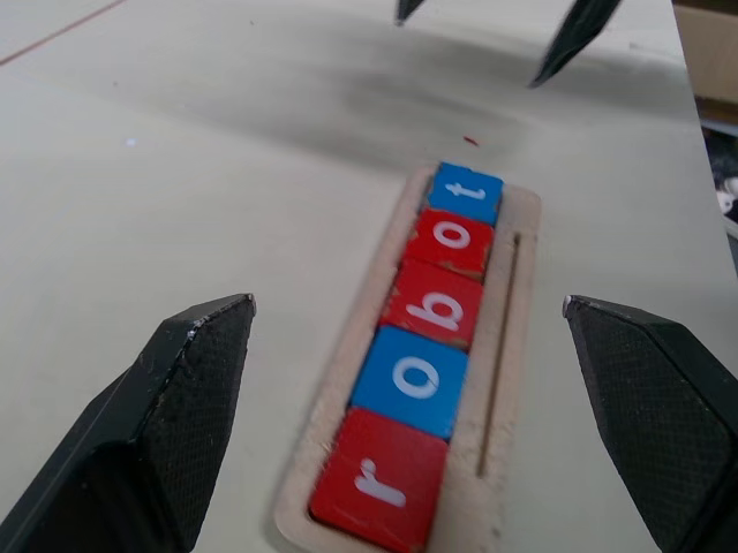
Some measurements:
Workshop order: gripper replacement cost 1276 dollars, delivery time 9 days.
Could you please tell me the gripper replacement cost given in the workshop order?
The gripper replacement cost is 1276 dollars.

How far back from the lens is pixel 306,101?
Approx. 24.5 cm.

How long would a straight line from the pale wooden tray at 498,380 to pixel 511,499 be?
Approx. 3.6 cm.

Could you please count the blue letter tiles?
Two blue tiles

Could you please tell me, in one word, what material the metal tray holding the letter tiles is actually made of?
Wood

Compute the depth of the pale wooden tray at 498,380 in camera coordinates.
Approx. 14.9 cm.

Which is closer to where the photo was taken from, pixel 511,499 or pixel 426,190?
Pixel 511,499.

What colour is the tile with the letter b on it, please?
The tile with the letter b is red.

